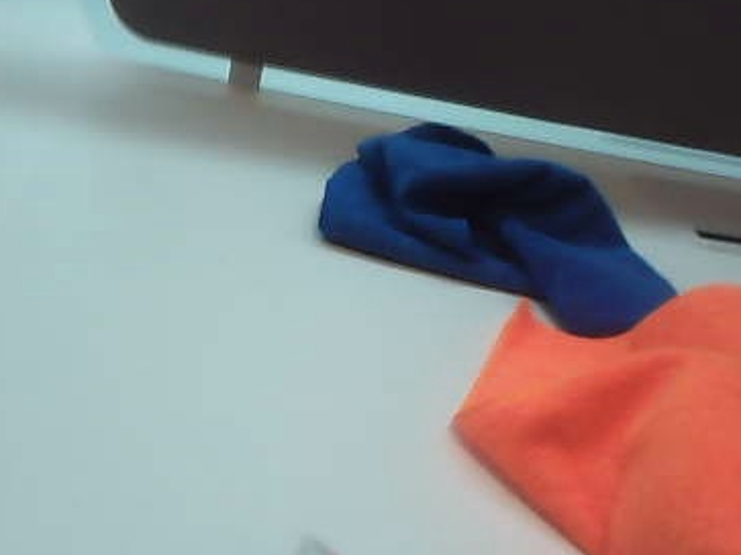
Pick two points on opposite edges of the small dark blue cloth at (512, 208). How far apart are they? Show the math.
True span: about 7.6 cm
Opposite edges: (485, 281), (531, 159)
Span in the image = sqrt((531 - 485)^2 + (281 - 159)^2) = 130 px
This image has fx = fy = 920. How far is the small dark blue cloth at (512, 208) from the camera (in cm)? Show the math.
Distance from the camera = focal length * true span / span in the image = 920 * 7.6 / 130 = 53.8 cm
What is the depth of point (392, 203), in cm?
51.4
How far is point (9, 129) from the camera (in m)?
0.537
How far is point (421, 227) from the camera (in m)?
0.503
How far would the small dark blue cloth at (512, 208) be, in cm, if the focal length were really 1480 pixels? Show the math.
Distance from the camera = focal length * true span / span in the image = 1480 * 7.6 / 130 = 86.5 cm
